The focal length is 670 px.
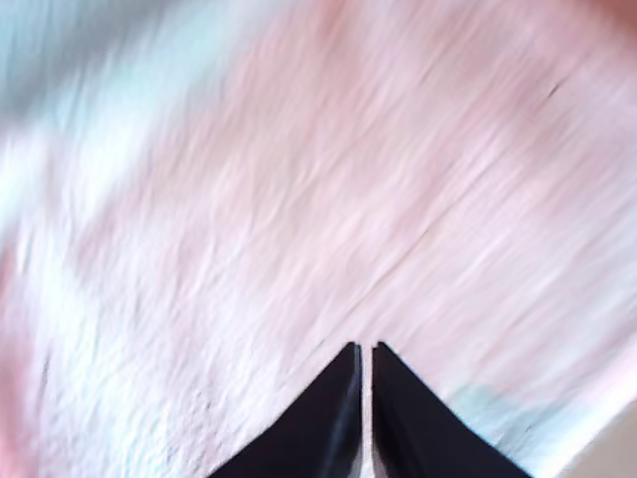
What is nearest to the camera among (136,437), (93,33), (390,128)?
(136,437)

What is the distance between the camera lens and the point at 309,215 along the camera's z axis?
22.2cm

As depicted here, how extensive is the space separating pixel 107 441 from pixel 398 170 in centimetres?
12.4

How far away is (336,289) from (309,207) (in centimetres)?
2.9

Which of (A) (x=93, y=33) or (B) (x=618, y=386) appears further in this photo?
(A) (x=93, y=33)

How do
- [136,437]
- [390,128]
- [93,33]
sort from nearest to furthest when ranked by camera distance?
[136,437] → [390,128] → [93,33]

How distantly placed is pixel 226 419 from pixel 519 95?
14.8cm

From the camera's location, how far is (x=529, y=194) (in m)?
0.221

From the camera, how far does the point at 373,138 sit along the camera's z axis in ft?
0.755

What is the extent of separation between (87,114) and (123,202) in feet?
0.138

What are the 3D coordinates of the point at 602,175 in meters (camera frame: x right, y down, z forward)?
(0.098, -0.022, 0.225)

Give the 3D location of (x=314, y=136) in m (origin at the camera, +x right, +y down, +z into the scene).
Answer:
(-0.002, -0.036, 0.232)

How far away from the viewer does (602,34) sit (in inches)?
9.55

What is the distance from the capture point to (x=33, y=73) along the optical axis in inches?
10.22

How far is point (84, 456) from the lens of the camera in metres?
0.204

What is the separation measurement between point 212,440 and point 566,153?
0.150m

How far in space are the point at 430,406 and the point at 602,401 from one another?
0.416 ft

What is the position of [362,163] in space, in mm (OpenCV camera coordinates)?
(15, -26, 227)

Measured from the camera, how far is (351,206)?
0.222 m

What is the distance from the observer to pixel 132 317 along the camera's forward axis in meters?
0.216

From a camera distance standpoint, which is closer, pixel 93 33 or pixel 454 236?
pixel 454 236

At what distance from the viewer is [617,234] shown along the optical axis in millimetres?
218
